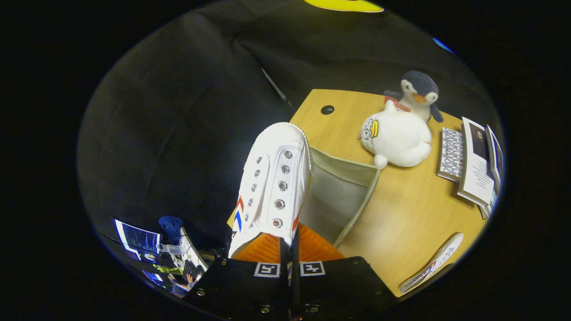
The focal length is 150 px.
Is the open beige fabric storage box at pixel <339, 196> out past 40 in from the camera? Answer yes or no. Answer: no
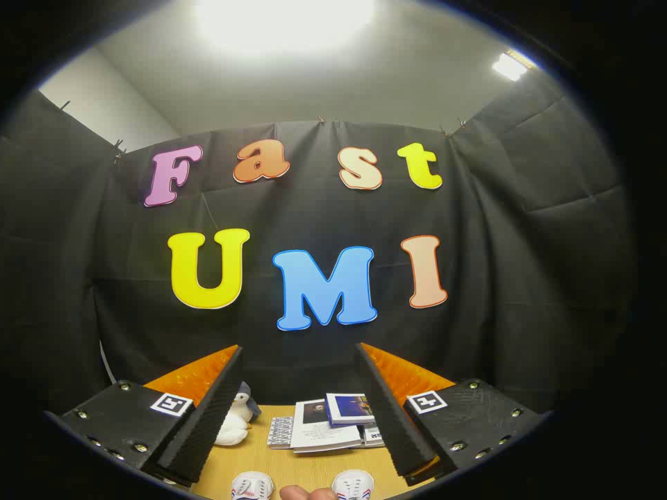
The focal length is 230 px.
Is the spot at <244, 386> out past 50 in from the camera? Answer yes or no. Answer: no
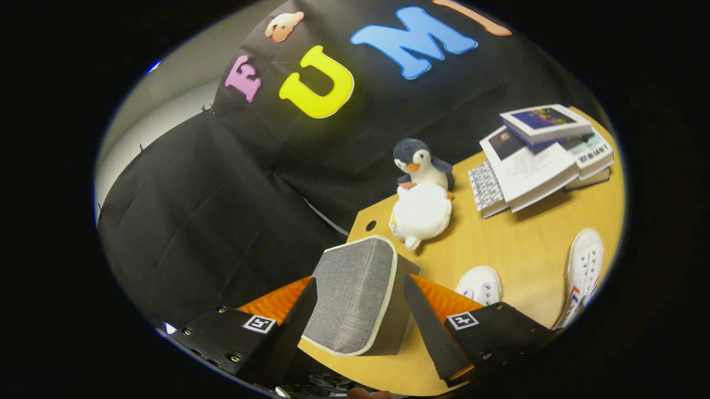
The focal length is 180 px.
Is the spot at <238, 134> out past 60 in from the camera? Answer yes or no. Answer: no
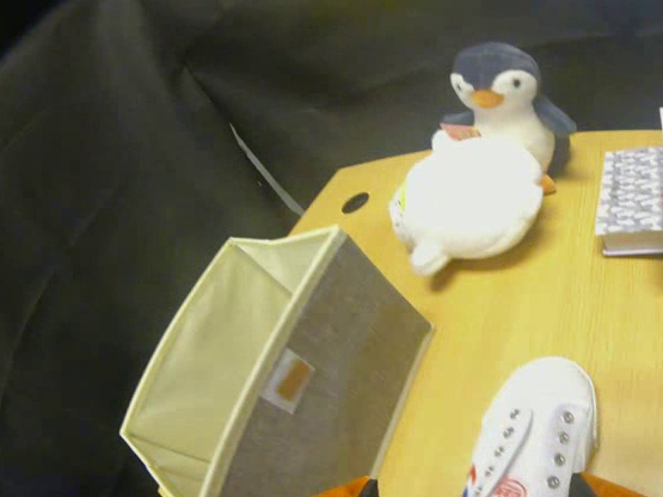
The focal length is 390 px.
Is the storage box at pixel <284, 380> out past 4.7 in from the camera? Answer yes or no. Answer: yes
